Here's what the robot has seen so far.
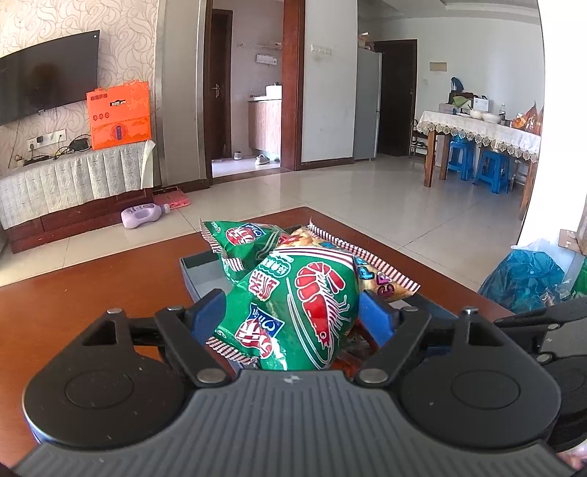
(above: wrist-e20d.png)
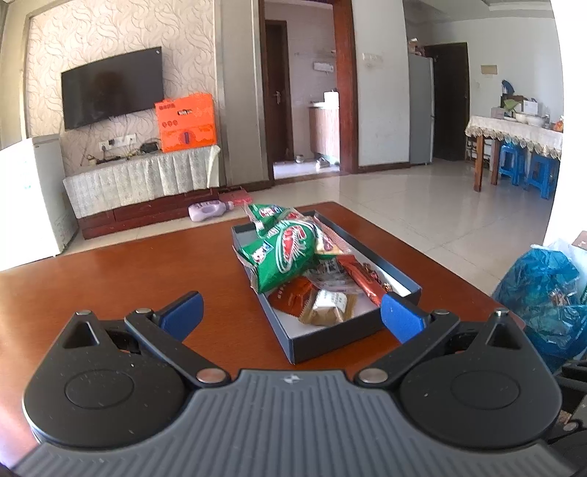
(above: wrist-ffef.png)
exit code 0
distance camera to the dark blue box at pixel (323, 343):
0.26 metres.
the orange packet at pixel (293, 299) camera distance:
0.33 metres.
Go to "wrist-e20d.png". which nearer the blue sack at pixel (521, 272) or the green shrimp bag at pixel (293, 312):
The green shrimp bag.
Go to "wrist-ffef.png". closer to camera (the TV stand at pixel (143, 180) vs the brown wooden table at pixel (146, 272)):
The brown wooden table.
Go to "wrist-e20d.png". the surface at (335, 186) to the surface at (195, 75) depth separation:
0.50 metres.
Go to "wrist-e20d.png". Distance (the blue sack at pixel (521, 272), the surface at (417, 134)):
3.76 metres.
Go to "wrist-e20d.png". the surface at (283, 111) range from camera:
2.59 metres.
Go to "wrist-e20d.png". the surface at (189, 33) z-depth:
1.56 metres.
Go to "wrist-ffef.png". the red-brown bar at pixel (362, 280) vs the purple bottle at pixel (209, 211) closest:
The red-brown bar.
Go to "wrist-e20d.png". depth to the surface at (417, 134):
3.80 metres.
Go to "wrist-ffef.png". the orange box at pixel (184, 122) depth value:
1.64 metres.
